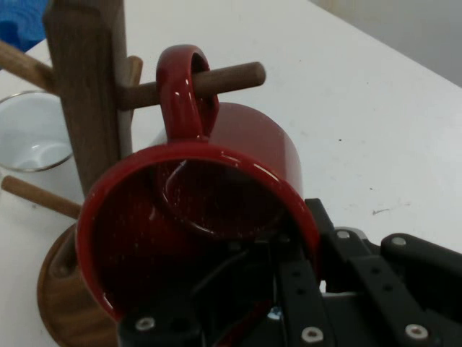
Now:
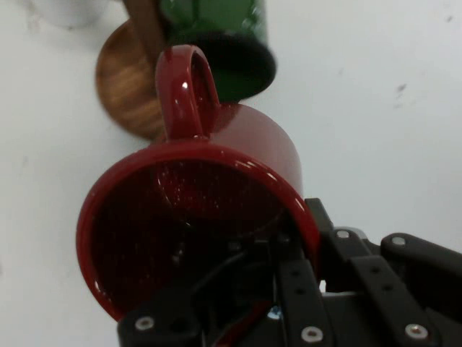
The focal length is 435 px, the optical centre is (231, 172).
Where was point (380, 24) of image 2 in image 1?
hidden
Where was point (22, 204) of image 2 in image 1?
out of view
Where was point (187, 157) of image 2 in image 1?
moved
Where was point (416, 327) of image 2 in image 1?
on the gripper
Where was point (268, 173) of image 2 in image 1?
moved
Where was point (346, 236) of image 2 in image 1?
on the gripper
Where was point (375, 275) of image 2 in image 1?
on the gripper
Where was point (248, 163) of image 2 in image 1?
moved
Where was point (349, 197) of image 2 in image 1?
out of view
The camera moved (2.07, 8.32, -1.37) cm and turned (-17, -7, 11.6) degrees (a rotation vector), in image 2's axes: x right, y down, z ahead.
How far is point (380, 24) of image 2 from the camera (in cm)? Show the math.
Match in image 1: hidden, so can't triangulate
Estimated depth ~ 46.6 cm
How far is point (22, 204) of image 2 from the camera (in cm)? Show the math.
Match in image 1: out of view, so can't triangulate
Estimated depth ~ 40.3 cm
